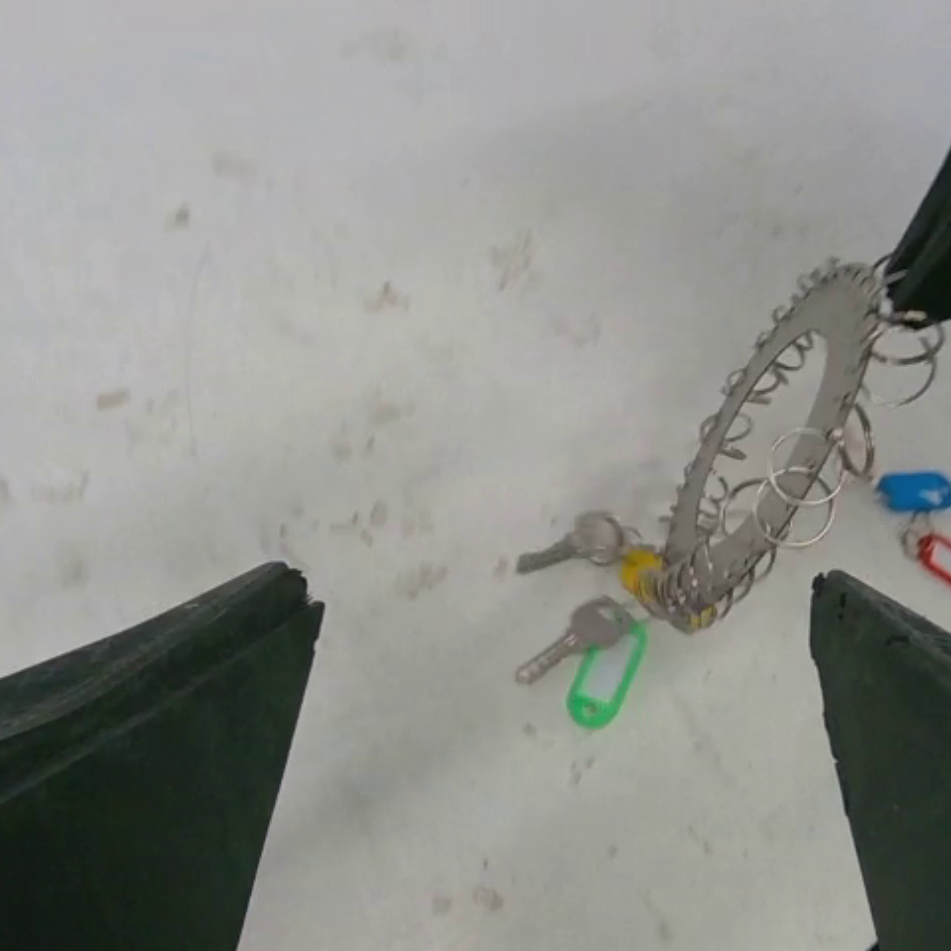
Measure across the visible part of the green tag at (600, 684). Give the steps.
True size ≈ 3.9 cm
Edges: (582, 726), (620, 640)
Size in the image = √((620 - 582)² + (726 - 640)²) = 94 px
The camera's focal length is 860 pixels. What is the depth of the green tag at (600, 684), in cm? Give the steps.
Distance from the camera = focal length · true size / size in the image = 860 · 3.9 / 94 = 35.7 cm
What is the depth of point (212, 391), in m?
0.351
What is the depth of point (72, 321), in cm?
34.2
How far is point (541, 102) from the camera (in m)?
0.478
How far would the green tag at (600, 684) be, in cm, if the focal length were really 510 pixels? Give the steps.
Distance from the camera = focal length · true size / size in the image = 510 · 3.9 / 94 = 21.2 cm
